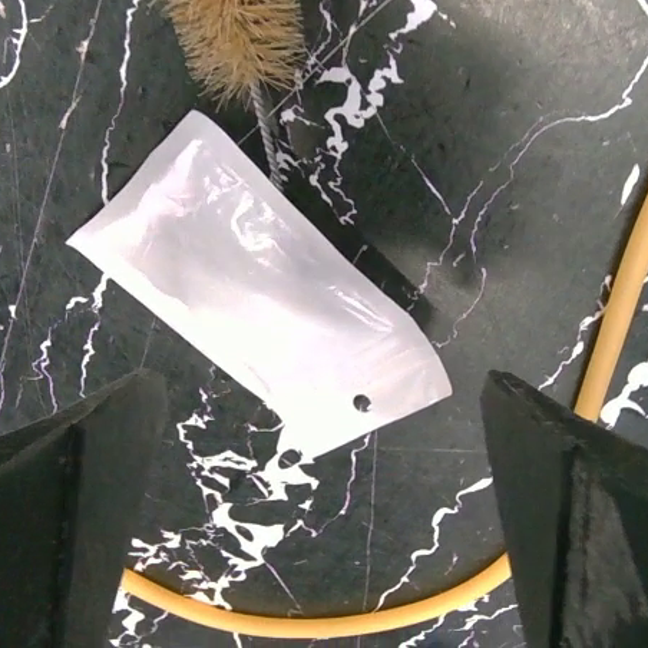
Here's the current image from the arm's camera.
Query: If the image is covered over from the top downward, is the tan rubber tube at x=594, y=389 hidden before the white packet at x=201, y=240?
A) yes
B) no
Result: B
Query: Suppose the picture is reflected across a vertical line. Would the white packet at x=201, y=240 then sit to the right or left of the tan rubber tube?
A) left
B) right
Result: B
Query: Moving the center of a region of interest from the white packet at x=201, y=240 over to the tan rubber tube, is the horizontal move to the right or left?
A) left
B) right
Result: B
